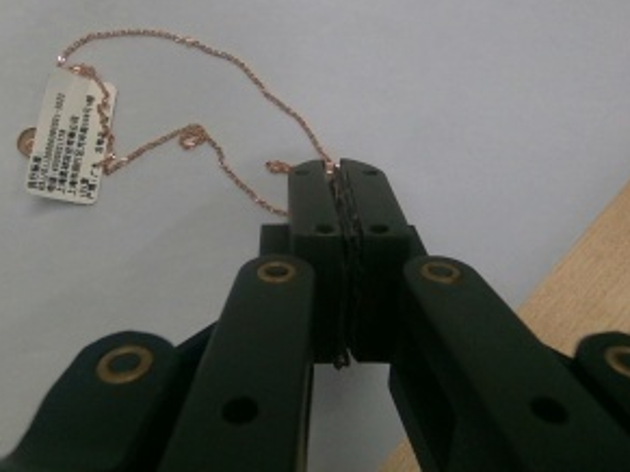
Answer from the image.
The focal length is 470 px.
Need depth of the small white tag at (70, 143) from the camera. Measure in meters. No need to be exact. Approximately 0.11 m.
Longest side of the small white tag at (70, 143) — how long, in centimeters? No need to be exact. Around 3 cm long.
